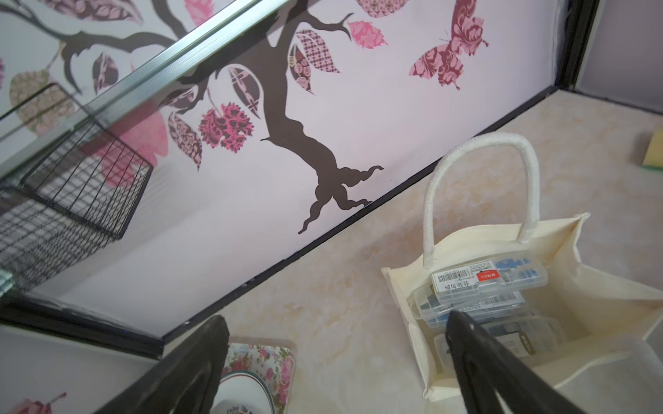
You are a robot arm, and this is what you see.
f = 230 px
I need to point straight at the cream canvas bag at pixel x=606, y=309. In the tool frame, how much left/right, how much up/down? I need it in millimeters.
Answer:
Right by 270mm, down by 108mm.
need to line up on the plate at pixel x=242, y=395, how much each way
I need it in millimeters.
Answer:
Left by 155mm, down by 371mm.
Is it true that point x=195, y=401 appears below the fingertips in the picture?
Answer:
Yes.
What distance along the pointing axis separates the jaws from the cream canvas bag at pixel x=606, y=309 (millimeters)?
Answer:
About 95mm.
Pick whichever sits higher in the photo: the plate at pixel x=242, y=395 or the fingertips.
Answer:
The fingertips.
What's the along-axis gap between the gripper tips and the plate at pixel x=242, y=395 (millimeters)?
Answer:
About 148mm.
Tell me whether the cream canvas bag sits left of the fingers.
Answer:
No.
